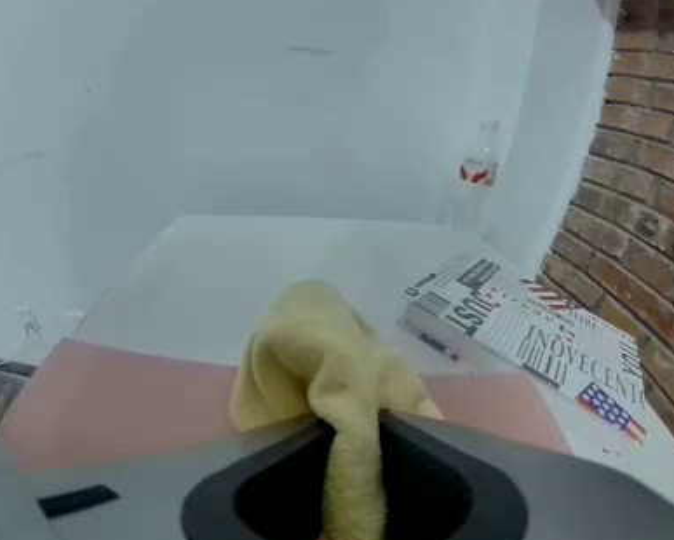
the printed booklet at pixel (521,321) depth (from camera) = 22.0cm
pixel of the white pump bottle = No white pump bottle in this image
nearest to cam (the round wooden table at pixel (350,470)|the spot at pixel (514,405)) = Can't see any round wooden table
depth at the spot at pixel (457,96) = 47.3cm
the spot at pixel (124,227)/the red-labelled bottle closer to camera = The red-labelled bottle
